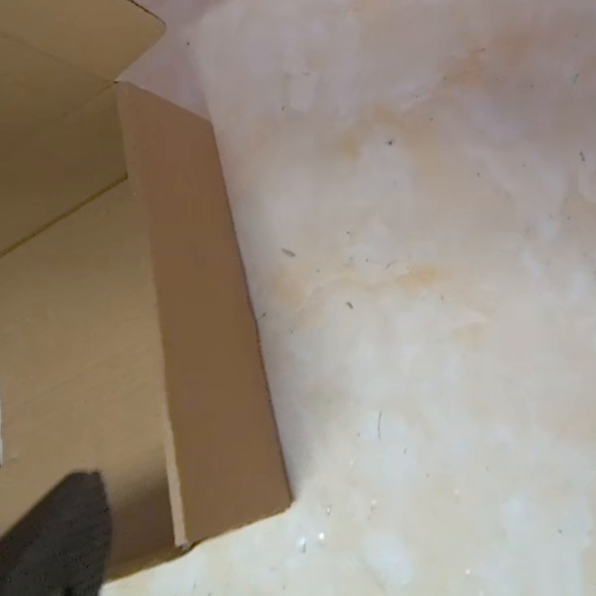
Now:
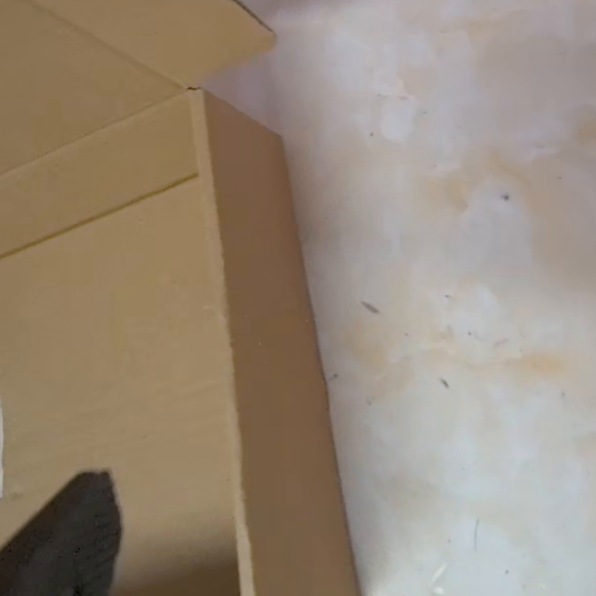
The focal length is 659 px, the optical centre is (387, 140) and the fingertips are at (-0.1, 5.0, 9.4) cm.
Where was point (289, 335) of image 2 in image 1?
[216, 280]
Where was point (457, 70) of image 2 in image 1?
[348, 44]
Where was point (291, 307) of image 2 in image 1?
[223, 263]
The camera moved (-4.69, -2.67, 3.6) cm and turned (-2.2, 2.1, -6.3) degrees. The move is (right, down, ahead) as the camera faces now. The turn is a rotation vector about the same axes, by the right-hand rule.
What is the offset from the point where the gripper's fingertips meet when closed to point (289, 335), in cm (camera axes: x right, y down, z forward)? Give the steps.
Same point in image 1: (216, 280)
Lens distortion: small
Without the rotation = (216, 280) rotated by (2.2, -2.1, 6.3) degrees = (178, 234)
Disparity in x = 178 - 289 = -111 px
Pixels from centre = 178 - 387 = -209 px
Depth = (focal length * move right - pixels from centre * move ahead) / disparity = (659 * (-4.69) - (-209) * 3.6) / (-111) = (-3090.71 - (-752.4)) / (-111) = -2338.31 / (-111) = 21.1 cm
Right of the camera ≈ -3.1 cm
Down from the camera ≈ 5.8 cm
From the fingertips = (right, down, depth) - fingertips = (-3.1, 5.8, 21.1) - (-0.1, 5.0, 9.4) = (-3.0, 0.8, 11.7) cm
Between the fingers? no
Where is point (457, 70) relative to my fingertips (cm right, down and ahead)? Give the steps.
Same point in image 1: (348, 44)
Lens distortion: small
Without the rotation = (348, 44) rotated by (2.2, -2.1, 6.3) degrees = (336, 13)
Disparity in x = 336 - 457 = -121 px
Pixels from centre = 336 - 387 = -51 px
Depth = (focal length * move right - pixels from centre * move ahead) / disparity = (659 * (-4.69) - (-51) * 3.6) / (-121) = (-3090.71 - (-183.6)) / (-121) = -2907.11 / (-121) = 24.0 cm
Right of the camera ≈ 2.6 cm
Down from the camera ≈ -2.4 cm
From the fingertips = (right, down, depth) - fingertips = (2.6, -2.4, 24.0) - (-0.1, 5.0, 9.4) = (2.7, -7.4, 14.6) cm
Between the fingers? no
